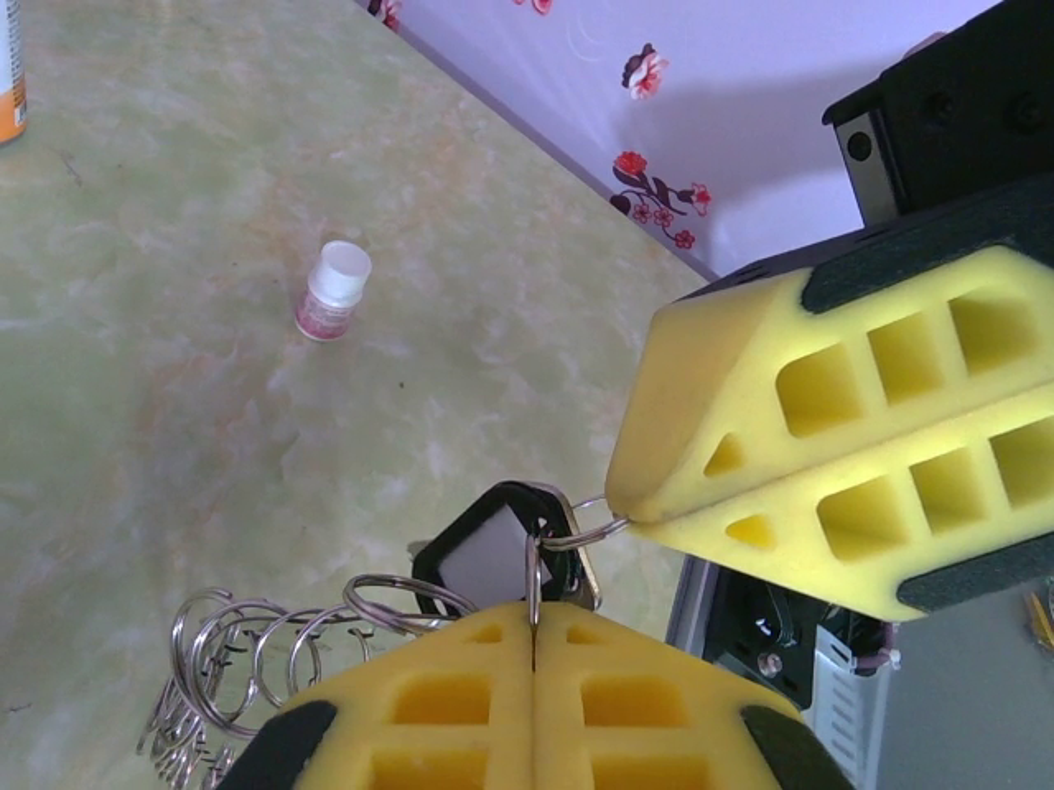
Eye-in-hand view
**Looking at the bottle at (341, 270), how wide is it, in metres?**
0.026 m

